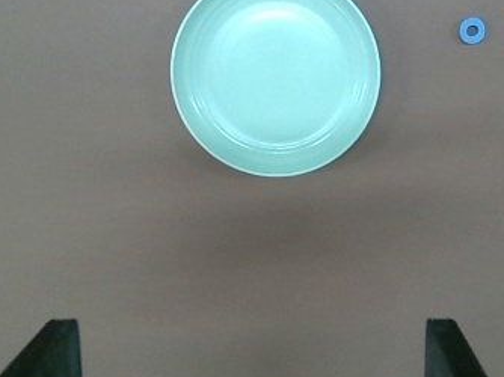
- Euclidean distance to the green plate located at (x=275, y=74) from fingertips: 42 cm.
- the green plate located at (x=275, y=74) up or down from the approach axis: Up.
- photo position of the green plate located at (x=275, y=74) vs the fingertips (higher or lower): Higher.
